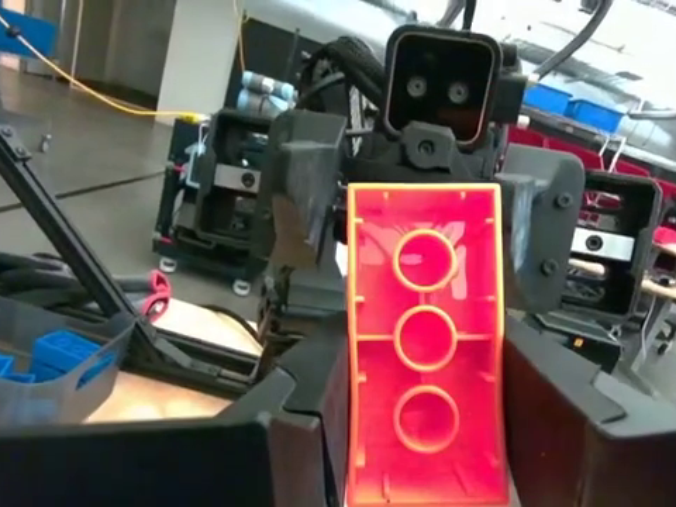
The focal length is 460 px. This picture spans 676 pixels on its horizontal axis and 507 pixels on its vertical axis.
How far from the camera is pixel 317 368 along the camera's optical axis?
75 millimetres

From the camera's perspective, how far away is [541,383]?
0.239 ft

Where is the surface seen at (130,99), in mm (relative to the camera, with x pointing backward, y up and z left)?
(-5035, 1635, 2182)

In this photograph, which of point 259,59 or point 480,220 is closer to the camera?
point 480,220

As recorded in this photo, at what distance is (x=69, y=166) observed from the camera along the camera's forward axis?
154.10 inches

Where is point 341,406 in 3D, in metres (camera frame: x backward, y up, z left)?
(-0.077, -0.026, -0.001)

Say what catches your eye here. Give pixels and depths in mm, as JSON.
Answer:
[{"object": "brick", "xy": [424, 338], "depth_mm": 96}]

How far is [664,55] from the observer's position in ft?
12.81

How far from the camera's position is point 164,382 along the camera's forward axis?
0.52 metres

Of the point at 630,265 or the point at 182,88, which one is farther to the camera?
the point at 182,88

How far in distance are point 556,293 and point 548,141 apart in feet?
12.91

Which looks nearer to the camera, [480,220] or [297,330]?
[480,220]

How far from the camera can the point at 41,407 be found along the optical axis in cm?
36.8

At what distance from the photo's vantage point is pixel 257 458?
1.52 inches

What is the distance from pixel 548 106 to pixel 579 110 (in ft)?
0.85

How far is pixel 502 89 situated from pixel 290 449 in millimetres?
190

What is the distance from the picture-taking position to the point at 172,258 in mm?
2663

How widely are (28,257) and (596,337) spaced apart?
2352mm
